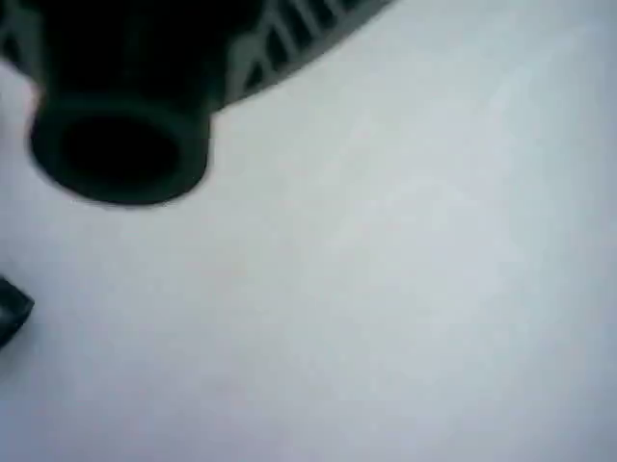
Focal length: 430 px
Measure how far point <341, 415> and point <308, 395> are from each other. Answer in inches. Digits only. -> 1.0
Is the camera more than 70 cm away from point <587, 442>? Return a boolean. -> False
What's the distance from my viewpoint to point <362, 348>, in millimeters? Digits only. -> 271
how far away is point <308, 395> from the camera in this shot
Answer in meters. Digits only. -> 0.272
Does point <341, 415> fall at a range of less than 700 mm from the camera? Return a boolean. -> True
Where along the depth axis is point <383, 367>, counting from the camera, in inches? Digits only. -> 10.7
